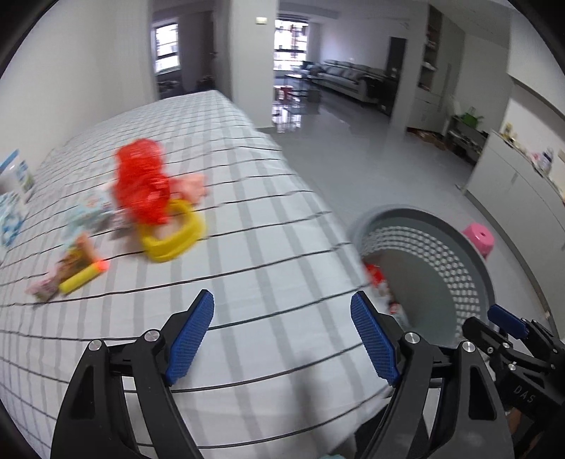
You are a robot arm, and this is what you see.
deeper of the spot at (217, 143) and the spot at (236, 77): spot at (236, 77)
the spot at (153, 89) distance from viewpoint (metres): 1.46
estimated depth of the spot at (164, 405) (metres): 0.04
measured distance the spot at (236, 77) to the spot at (217, 143) (metres): 1.91
nearer of the spot at (345, 297) and the spot at (437, 139): spot at (345, 297)
the spot at (178, 75) depth estimate (metres): 3.83
straight-line distance the spot at (437, 139) to the spot at (345, 297) (metres): 3.94
